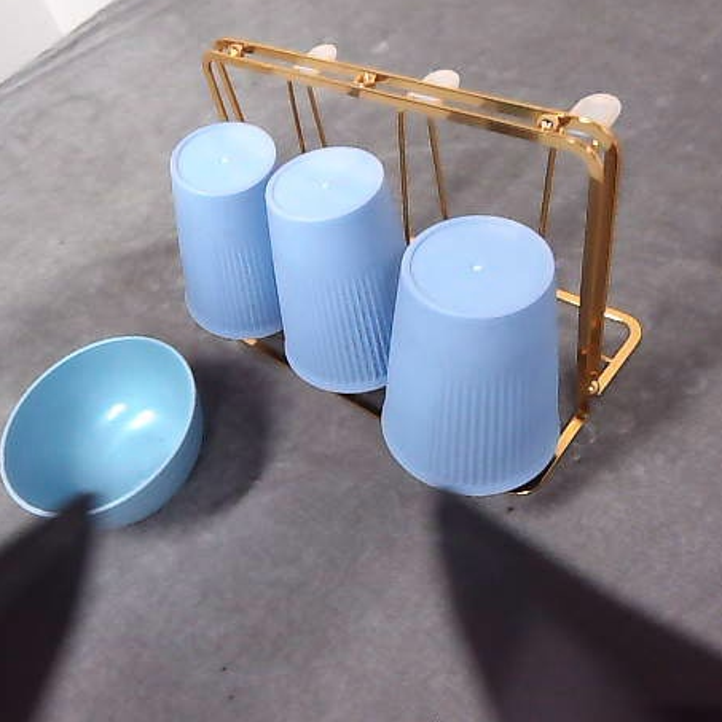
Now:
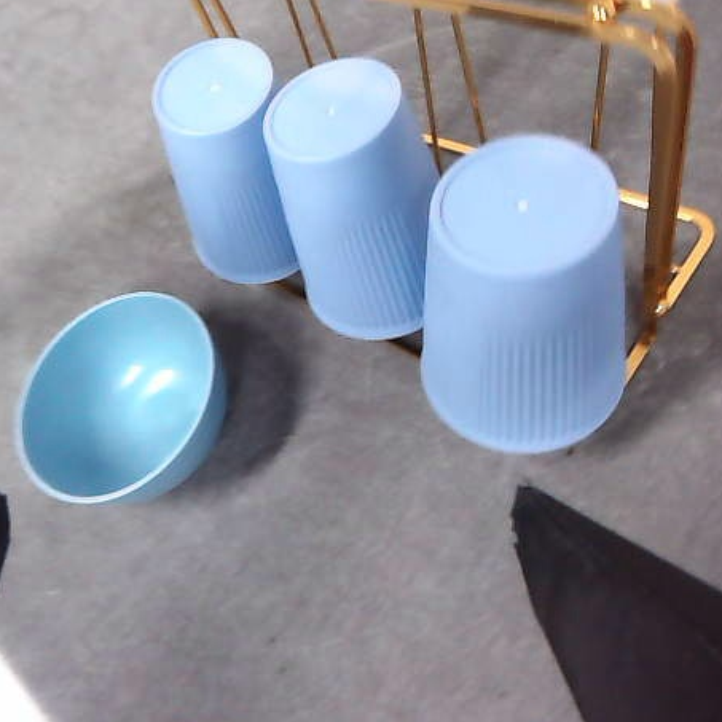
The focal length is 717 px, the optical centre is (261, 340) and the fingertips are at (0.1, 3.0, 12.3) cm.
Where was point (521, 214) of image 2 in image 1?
[477, 272]
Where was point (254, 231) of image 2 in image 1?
[244, 288]
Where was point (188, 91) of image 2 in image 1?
[202, 160]
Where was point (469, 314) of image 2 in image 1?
[428, 353]
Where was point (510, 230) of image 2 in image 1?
[468, 283]
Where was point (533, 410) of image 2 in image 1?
[477, 451]
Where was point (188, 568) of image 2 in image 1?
[148, 597]
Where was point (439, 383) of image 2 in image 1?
[396, 423]
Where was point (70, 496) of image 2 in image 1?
[41, 511]
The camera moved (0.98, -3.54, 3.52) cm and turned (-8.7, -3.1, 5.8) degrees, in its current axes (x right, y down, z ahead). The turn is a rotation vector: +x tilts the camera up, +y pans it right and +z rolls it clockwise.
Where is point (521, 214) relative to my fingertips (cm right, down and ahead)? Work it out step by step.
Match in image 1: (477, 272)
Lens distortion: small
Without the rotation = (477, 272) rotated by (8.7, 3.1, -5.8) degrees = (513, 133)
Shift in y = 133 - 214 = -81 px
Pixels from centre = 133 - 340 = -207 px
Depth = (focal length * move down - pixels from centre * move ahead) / shift = (717 * (-3.54) - (-207) * 3.52) / (-81) = (-2538.18 - (-728.64)) / (-81) = -1809.54 / (-81) = 22.3 cm
Right of the camera = (x - centre x) * depth / focal length = (521 - 261) * 22.3 / 717 = 8.1 cm
Down from the camera = (y - centre y) * depth / focal length = (214 - 340) * 22.3 / 717 = -3.9 cm
Offset = (right, down, depth) - fingertips = (8.1, -3.9, 22.3) - (0.1, 3.0, 12.3) = (8.0, -6.9, 10.0) cm
Between the fingers? no
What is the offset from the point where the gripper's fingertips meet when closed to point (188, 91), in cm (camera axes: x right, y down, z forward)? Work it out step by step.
Match in image 1: (202, 160)
Lens distortion: small
Without the rotation = (202, 160) rotated by (8.7, 3.1, -5.8) degrees = (215, 45)
Shift in y = 45 - 91 = -46 px
Pixels from centre = 45 - 340 = -295 px
Depth = (focal length * move down - pixels from centre * move ahead) / shift = (717 * (-3.54) - (-295) * 3.52) / (-46) = (-2538.18 - (-1038.4)) / (-46) = -1499.78 / (-46) = 32.6 cm
Right of the camera = (x - centre x) * depth / focal length = (188 - 261) * 32.6 / 717 = -3.3 cm
Down from the camera = (y - centre y) * depth / focal length = (91 - 340) * 32.6 / 717 = -11.3 cm
Offset = (right, down, depth) - fingertips = (-3.3, -11.3, 32.6) - (0.1, 3.0, 12.3) = (-3.4, -14.3, 20.3) cm
Between the fingers? no
